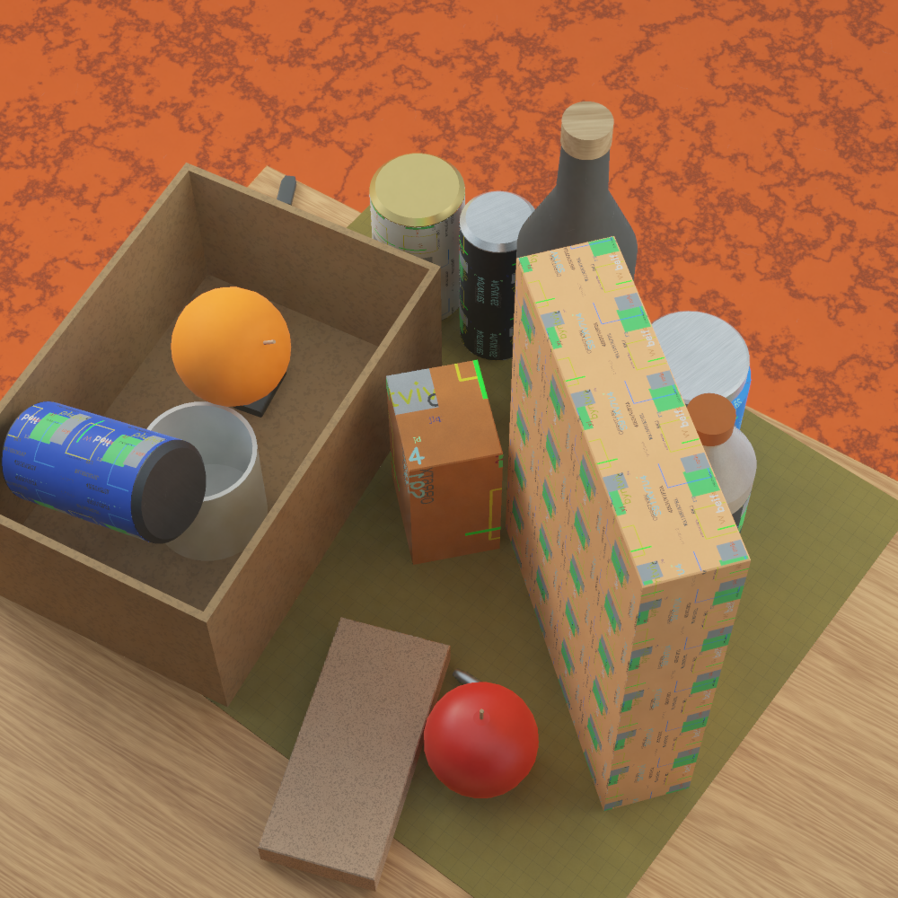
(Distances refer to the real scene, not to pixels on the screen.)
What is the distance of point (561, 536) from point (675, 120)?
1728 mm

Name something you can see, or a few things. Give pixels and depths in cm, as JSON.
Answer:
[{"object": "box", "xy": [617, 523], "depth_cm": 93.8}]

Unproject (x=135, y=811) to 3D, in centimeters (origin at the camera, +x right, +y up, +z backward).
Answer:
(-19.7, -22.8, -117.1)

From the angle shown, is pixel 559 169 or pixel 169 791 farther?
pixel 169 791

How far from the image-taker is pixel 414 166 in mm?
1292

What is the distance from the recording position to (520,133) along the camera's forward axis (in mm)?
2701

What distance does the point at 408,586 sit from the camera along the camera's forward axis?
125.3 centimetres

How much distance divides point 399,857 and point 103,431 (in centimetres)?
32.1

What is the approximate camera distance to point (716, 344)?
1.212 metres

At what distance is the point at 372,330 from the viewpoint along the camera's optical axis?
1.342 meters

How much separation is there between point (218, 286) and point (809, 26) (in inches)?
66.05

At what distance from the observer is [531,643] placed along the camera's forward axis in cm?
123.0

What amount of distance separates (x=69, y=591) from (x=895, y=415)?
151.0 cm

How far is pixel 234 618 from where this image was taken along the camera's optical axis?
45.25 inches

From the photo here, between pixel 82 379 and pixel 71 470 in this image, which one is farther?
pixel 82 379

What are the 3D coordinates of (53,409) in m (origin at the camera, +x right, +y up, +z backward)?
(-0.252, 0.025, -1.188)

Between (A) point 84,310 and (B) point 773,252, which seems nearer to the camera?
(A) point 84,310

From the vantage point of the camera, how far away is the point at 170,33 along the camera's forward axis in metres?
2.812
